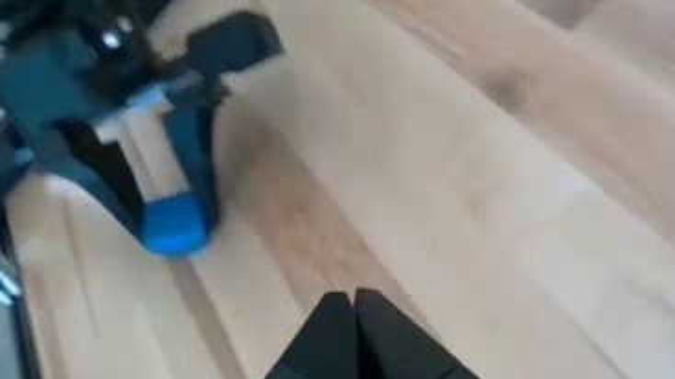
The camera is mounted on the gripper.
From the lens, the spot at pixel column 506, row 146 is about 0.27 m away.
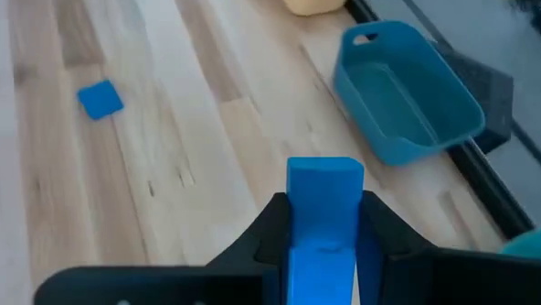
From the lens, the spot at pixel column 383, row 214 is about 0.08 m away.
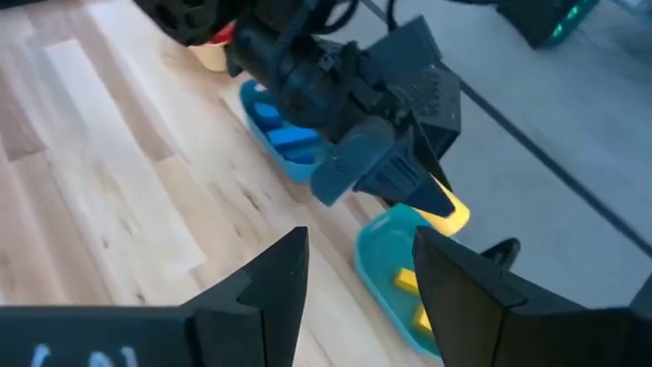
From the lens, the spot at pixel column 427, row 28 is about 0.23 m away.
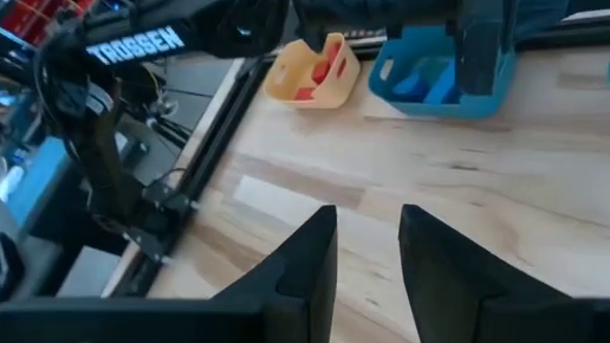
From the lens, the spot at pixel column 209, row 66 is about 3.52 m away.
